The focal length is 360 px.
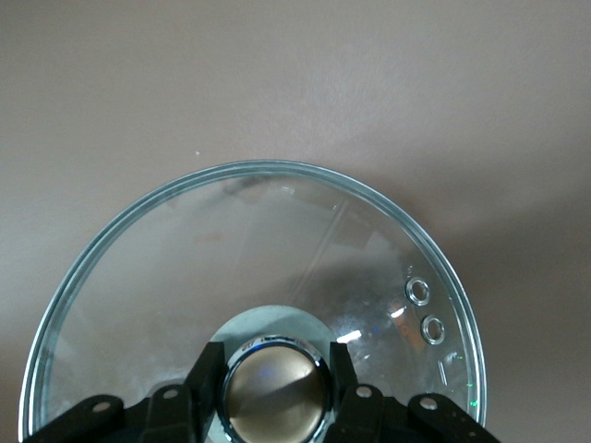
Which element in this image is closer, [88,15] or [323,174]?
[323,174]

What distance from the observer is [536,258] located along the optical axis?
9.61 inches

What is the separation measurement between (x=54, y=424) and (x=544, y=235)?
27.8cm

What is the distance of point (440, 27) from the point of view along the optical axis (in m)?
0.226

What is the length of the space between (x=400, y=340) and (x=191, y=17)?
26.7 centimetres

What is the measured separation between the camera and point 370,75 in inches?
9.40

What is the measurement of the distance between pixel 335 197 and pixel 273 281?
80mm

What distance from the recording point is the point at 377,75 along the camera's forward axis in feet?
0.781

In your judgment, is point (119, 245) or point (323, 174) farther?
point (119, 245)

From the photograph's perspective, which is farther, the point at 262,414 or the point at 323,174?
the point at 323,174

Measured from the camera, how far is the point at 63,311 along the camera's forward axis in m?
0.181

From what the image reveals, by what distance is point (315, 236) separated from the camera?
0.266 meters

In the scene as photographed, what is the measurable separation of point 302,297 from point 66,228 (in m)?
0.210

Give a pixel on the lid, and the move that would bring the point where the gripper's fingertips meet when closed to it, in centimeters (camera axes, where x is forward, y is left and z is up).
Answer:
(230, 249), offset (11.3, 4.2, 4.4)

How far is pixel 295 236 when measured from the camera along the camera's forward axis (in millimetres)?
269

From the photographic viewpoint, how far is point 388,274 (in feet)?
0.847

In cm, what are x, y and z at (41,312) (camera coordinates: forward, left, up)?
(32.8, 23.8, -8.0)

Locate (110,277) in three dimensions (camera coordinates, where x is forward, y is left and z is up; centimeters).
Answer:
(28.3, 15.0, -4.1)
